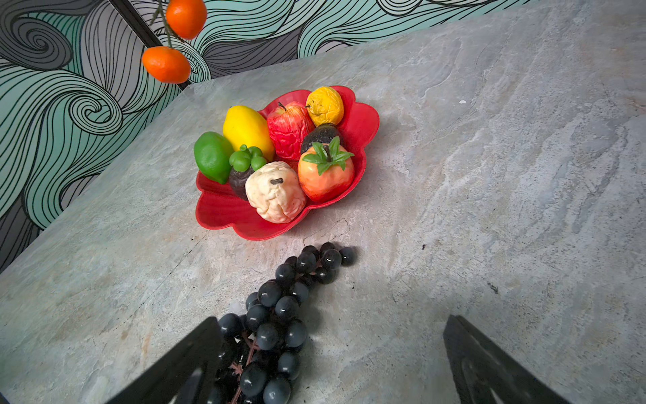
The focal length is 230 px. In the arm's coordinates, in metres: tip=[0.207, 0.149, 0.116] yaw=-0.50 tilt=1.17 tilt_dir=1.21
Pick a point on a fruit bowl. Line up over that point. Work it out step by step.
Fruit bowl: at (223, 211)
Where the gripper would land: (372, 360)
Gap right in the picture ~ -0.170 m
Gap up in the picture ~ 0.152 m
Picture right, in the arm's axes = (cos(yaw), sin(yaw)) = (cos(-0.50), sin(-0.50)) = (0.878, -0.479)
Picture up, in the arm's axes = (-sin(yaw), cos(yaw)) = (0.479, 0.878)
Move = gap right * picture right + gap up * picture up = -0.170 * (0.878, -0.479) + 0.152 * (0.479, 0.878) = (-0.076, 0.215) m
Goal = tip + move = (0.207, 0.149) + (-0.076, 0.215) = (0.131, 0.364) m
Length of the move = sqrt((-0.076)**2 + 0.215**2) = 0.228 m
Lined up before the move (within 0.02 m)? 0.228 >= 0.02, so no
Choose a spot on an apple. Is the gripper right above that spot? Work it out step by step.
Apple: at (290, 124)
Where the gripper would land: (372, 360)
Gap right in the picture ~ -0.071 m
Gap up in the picture ~ 0.240 m
Picture right, in the arm's axes = (cos(yaw), sin(yaw)) = (cos(-0.50), sin(-0.50)) = (0.878, -0.479)
Picture up, in the arm's axes = (-sin(yaw), cos(yaw)) = (0.479, 0.878)
Move = gap right * picture right + gap up * picture up = -0.071 * (0.878, -0.479) + 0.240 * (0.479, 0.878) = (0.053, 0.245) m
Goal = tip + move = (0.207, 0.149) + (0.053, 0.245) = (0.260, 0.394) m
Length of the move = sqrt(0.053**2 + 0.245**2) = 0.251 m
Lined up (within 0.02 m)? 0.251 >= 0.02, so no
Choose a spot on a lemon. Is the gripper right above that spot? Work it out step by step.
Lemon: at (324, 105)
Where the gripper would land: (372, 360)
Gap right in the picture ~ -0.024 m
Gap up in the picture ~ 0.259 m
Picture right, in the arm's axes = (cos(yaw), sin(yaw)) = (cos(-0.50), sin(-0.50)) = (0.878, -0.479)
Picture up, in the arm's axes = (-sin(yaw), cos(yaw)) = (0.479, 0.878)
Move = gap right * picture right + gap up * picture up = -0.024 * (0.878, -0.479) + 0.259 * (0.479, 0.878) = (0.103, 0.239) m
Goal = tip + move = (0.207, 0.149) + (0.103, 0.239) = (0.310, 0.388) m
Length of the move = sqrt(0.103**2 + 0.239**2) = 0.260 m
Lined up (within 0.02 m)? 0.260 >= 0.02, so no
